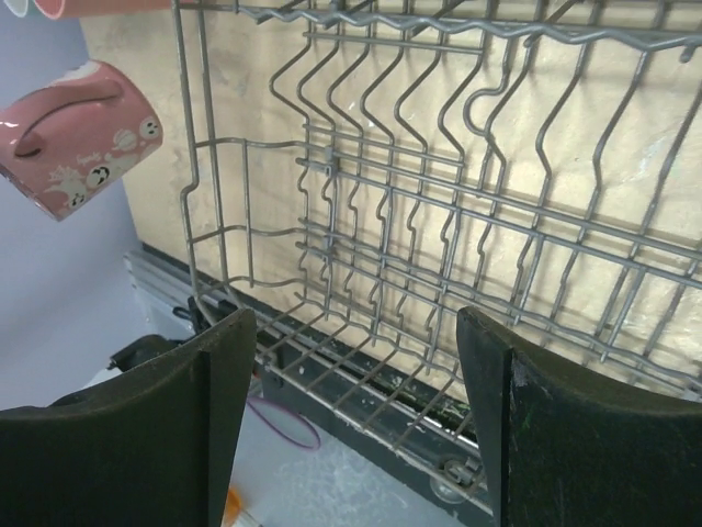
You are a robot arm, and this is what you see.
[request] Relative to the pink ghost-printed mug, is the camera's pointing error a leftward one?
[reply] no
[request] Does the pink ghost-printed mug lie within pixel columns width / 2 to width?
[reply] no
